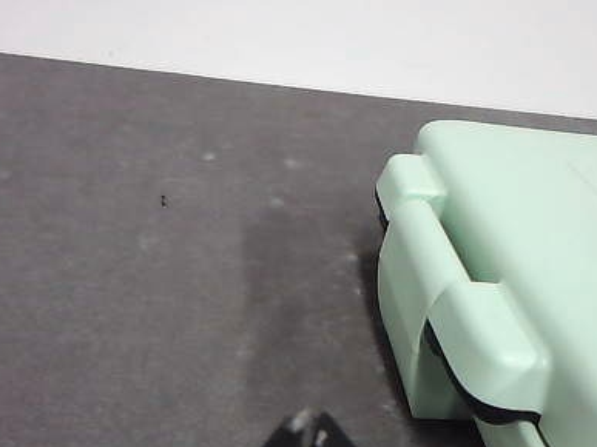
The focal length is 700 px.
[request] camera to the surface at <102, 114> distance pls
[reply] 57.9cm.
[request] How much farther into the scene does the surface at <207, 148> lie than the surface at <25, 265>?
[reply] 17.4cm.
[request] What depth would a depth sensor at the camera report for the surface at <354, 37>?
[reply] 70.9cm.
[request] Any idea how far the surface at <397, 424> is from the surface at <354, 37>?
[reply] 49.0cm.
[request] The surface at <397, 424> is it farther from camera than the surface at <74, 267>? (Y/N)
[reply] N.
